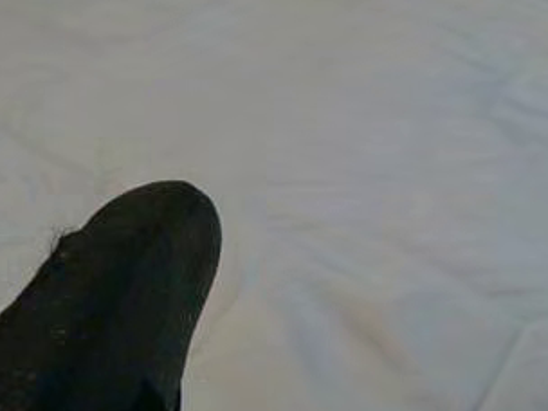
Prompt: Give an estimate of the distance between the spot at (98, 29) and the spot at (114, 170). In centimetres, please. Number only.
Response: 15.0

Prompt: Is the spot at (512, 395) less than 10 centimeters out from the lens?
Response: No.

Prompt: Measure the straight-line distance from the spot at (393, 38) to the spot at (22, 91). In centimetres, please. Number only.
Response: 24.0

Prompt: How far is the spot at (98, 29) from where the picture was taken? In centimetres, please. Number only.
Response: 53.5

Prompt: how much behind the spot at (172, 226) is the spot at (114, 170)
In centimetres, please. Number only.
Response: 34.3

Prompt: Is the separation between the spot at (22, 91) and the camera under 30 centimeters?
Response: No.

